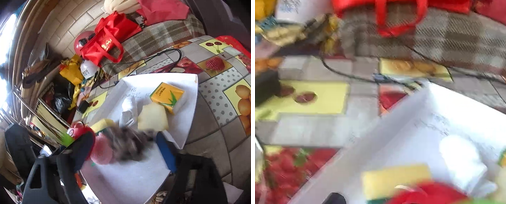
Estimate the distance from the camera to the spot at pixel (456, 65). Give it in cm. A rough figure will do.
60

If you measured from the camera, would the spot at pixel (370, 128) or the yellow sponge @ (397, 180) be closer?
yellow sponge @ (397, 180)

What distance is the spot at pixel (279, 106) from the camera at in cm? A rough figure will do.
32

